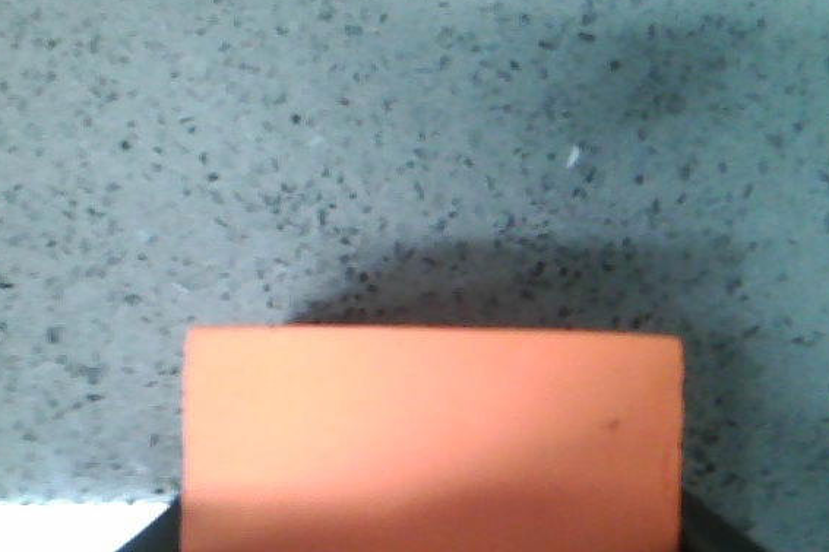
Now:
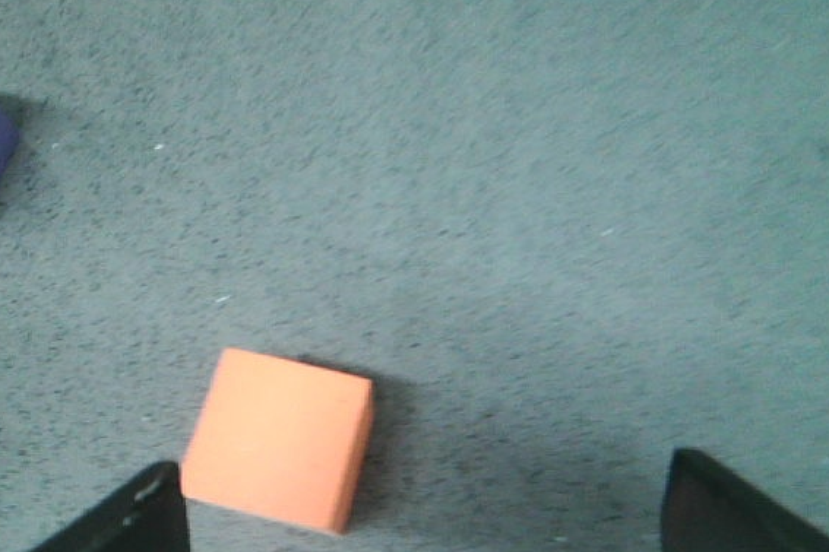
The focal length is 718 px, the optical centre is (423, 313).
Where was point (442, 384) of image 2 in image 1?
out of view
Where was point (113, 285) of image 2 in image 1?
out of view
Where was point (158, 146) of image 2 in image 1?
out of view
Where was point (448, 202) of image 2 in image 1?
out of view
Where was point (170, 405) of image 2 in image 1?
out of view
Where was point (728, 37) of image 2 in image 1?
out of view
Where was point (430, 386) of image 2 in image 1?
out of view
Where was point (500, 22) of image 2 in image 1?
out of view
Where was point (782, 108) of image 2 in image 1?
out of view
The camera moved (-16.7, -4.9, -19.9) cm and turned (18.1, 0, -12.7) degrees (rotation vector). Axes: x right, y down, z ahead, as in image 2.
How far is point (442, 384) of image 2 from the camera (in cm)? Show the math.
Same point in image 1: out of view, so can't triangulate
Estimated depth ~ 35.2 cm
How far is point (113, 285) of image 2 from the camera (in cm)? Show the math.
Same point in image 1: out of view, so can't triangulate
Estimated depth ~ 35.9 cm
